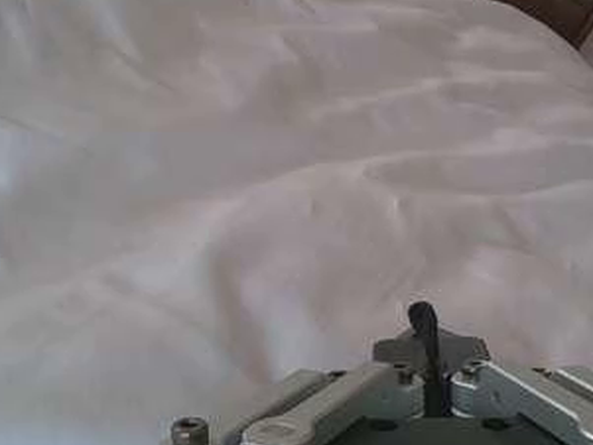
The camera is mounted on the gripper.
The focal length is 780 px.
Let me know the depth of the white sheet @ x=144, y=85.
Estimated at 0.340 meters.

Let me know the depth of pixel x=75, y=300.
Estimated at 0.219 meters.

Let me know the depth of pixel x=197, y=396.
Estimated at 0.207 meters.

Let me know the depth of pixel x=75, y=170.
Estimated at 0.268 meters.

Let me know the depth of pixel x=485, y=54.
Estimated at 0.863 meters.

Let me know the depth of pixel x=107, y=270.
Estimated at 0.236 meters.

